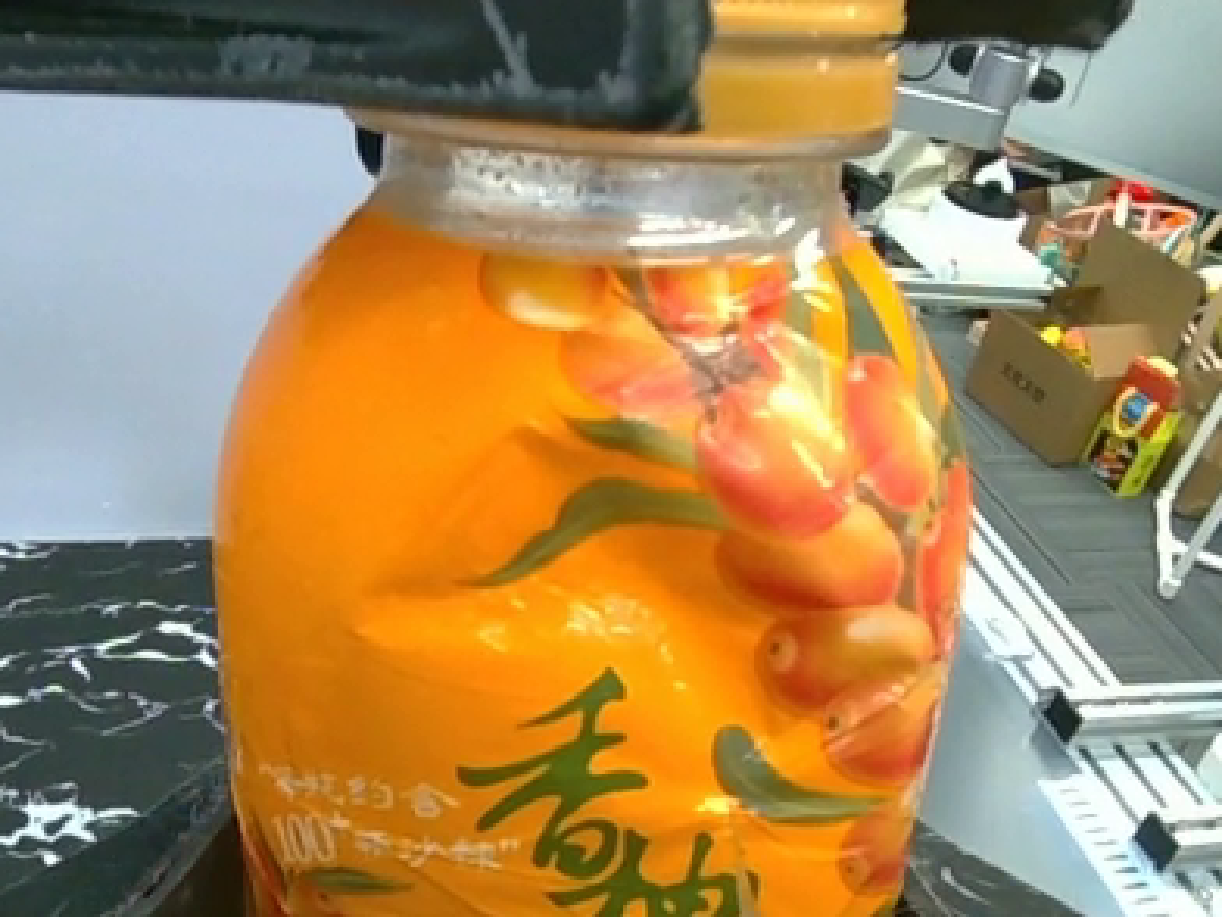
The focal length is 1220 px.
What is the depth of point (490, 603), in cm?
7.9
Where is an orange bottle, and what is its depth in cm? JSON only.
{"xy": [590, 525], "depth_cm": 7.8}
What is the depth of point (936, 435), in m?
0.088
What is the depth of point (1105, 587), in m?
2.532
